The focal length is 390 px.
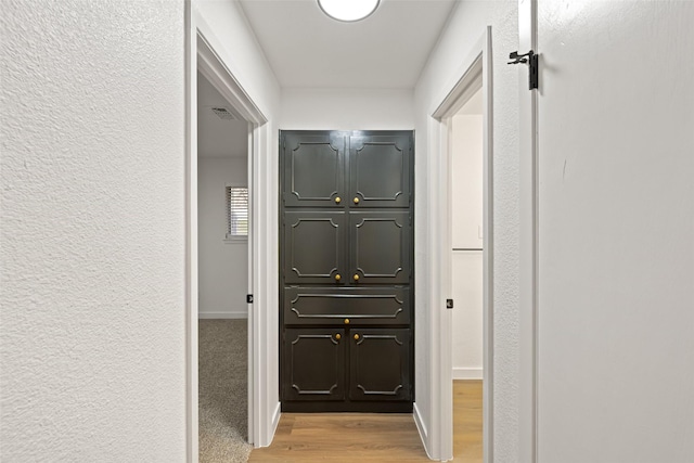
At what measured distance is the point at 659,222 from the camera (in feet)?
2.11

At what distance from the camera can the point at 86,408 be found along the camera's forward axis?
30.4 inches

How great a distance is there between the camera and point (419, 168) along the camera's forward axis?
3027 millimetres

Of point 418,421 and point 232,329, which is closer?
point 418,421

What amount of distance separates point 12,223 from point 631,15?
109 cm

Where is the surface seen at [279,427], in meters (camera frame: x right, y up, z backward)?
(-0.50, -1.46, -2.92)

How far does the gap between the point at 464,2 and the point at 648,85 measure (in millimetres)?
1427

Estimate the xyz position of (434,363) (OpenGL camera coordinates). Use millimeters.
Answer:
(556, -842, -2506)

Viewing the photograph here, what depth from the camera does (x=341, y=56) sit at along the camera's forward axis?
261 cm

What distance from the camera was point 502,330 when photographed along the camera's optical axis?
4.52ft

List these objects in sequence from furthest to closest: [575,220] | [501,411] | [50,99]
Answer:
[501,411], [575,220], [50,99]

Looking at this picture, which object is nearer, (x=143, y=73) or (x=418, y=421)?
(x=143, y=73)

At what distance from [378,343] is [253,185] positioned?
157 centimetres

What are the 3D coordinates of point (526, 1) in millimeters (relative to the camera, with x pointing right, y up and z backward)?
(510, 653, -1119)

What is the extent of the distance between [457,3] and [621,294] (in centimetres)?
174

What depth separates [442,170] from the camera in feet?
8.19

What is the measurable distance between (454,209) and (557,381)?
319cm

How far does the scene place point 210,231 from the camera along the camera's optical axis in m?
6.44

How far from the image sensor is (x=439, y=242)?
99.0 inches

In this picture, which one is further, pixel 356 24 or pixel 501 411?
pixel 356 24

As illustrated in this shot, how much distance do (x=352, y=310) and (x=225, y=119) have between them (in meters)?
2.63

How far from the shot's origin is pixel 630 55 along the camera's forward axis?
0.71 m

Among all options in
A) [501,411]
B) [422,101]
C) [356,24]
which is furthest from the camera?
[422,101]
